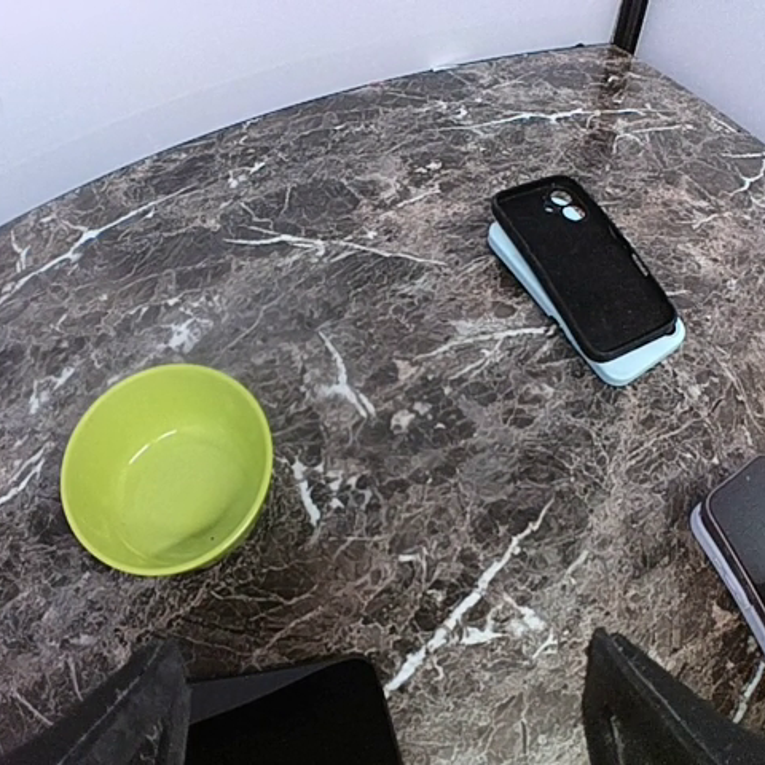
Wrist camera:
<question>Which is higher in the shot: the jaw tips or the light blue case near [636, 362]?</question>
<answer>The light blue case near [636, 362].</answer>
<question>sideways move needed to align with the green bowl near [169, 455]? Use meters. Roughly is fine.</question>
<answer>0.12 meters to the left.</answer>
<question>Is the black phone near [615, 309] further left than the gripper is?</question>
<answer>No.</answer>
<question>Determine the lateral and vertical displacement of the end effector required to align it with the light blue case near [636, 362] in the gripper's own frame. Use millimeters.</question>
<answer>165 millimeters to the right / 31 millimeters down.</answer>
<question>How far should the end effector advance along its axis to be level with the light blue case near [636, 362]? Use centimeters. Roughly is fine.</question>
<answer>24 centimeters.</answer>
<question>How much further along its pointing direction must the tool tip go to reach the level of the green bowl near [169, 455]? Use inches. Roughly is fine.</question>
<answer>7 inches.</answer>
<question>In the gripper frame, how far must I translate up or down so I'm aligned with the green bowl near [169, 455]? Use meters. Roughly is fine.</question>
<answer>0.07 meters down.</answer>
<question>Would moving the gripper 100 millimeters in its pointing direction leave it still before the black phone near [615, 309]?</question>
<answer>Yes.</answer>
